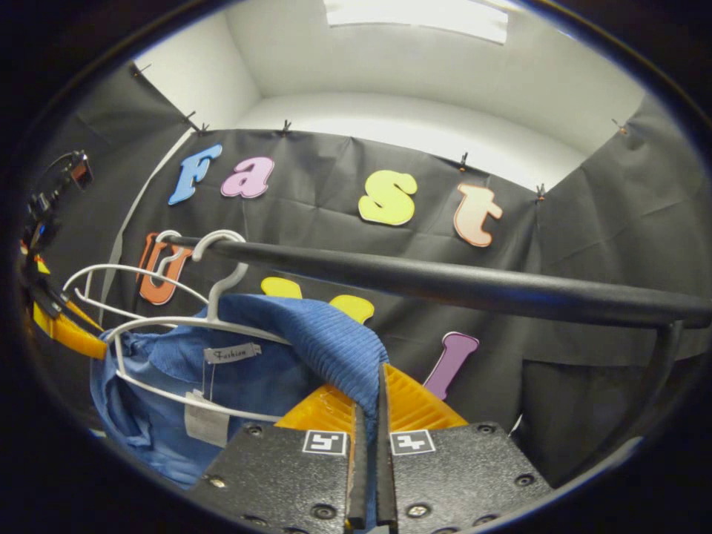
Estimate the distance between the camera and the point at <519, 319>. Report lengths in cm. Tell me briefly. About 63.2 centimetres.
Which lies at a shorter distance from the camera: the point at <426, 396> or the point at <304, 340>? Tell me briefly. The point at <426, 396> is in front.
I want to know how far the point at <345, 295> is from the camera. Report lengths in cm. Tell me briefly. Somewhere near 68.9 centimetres.
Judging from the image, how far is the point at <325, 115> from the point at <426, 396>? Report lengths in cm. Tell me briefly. They're about 223.0 centimetres apart.
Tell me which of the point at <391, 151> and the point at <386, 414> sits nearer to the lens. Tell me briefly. Closer: the point at <386, 414>
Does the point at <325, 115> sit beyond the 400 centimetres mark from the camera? no
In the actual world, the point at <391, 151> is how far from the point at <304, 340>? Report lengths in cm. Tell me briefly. Around 96.8 centimetres.
